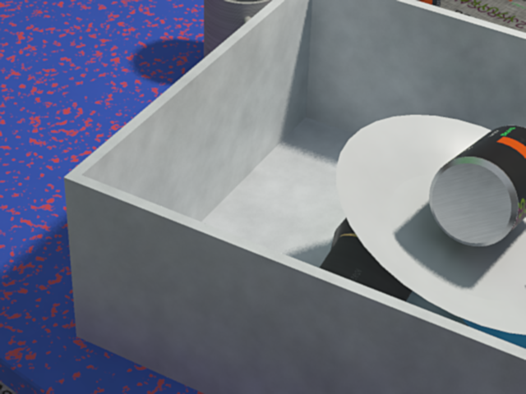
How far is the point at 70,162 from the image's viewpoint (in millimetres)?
1350

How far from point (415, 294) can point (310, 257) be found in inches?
4.09

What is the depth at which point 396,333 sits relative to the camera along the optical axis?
95.5cm

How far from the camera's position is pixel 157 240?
1034 millimetres

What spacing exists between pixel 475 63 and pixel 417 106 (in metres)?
0.085

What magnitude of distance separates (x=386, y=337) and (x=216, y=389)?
0.191m

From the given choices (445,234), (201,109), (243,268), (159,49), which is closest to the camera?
(243,268)

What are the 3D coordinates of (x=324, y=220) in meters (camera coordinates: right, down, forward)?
(0.058, 0.022, 1.283)

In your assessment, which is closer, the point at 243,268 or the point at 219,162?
the point at 243,268

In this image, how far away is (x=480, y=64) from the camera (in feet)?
4.176

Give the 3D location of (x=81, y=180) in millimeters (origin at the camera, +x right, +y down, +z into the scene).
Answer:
(-140, -13, 1048)

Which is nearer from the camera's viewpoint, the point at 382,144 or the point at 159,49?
the point at 382,144

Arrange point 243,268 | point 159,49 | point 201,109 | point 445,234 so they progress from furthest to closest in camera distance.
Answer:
1. point 159,49
2. point 201,109
3. point 445,234
4. point 243,268

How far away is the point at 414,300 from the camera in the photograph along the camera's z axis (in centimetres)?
119.8

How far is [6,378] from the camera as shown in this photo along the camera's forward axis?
113.7 cm

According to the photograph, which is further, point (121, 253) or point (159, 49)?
point (159, 49)

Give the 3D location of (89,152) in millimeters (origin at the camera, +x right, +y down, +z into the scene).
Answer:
(-174, -45, 1364)

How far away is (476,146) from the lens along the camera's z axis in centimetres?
109.2

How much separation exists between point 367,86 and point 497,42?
157 millimetres

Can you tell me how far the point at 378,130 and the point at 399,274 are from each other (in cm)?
17.4

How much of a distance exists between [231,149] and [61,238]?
18.0 centimetres

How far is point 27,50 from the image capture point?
1513 mm

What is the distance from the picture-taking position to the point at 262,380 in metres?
1.058
